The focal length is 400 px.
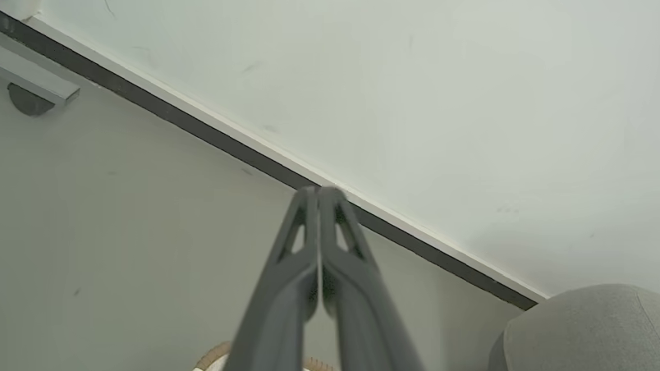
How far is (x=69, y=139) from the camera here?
0.624 meters

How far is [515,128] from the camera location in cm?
71.2

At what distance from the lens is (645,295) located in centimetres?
60.0

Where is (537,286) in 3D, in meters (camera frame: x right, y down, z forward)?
(0.486, 0.236, 0.962)

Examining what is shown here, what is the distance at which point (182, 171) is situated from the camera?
716 millimetres

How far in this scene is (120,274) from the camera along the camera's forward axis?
0.541 metres

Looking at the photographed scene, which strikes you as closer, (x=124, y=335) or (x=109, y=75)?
(x=124, y=335)

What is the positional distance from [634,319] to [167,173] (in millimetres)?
750

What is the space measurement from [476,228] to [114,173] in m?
0.713

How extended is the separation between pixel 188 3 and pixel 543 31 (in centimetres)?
55.9

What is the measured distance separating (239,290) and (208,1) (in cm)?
46.7

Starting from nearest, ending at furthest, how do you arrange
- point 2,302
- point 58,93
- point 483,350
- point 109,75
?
point 2,302, point 58,93, point 109,75, point 483,350

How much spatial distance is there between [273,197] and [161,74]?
12.41 inches

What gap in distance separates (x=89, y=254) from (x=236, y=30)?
411mm

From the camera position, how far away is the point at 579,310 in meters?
0.626

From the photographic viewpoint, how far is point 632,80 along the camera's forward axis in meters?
0.636

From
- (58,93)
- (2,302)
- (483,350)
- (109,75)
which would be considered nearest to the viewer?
(2,302)

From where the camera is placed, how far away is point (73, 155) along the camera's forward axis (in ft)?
2.010

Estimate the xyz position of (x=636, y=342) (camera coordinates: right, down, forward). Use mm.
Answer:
(406, 209, 540)

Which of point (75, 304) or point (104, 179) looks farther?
point (104, 179)

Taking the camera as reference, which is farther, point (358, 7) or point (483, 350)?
point (483, 350)

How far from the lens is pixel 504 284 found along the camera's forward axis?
3.128 ft

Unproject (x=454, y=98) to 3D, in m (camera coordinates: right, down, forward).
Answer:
(0.213, -0.150, 0.687)
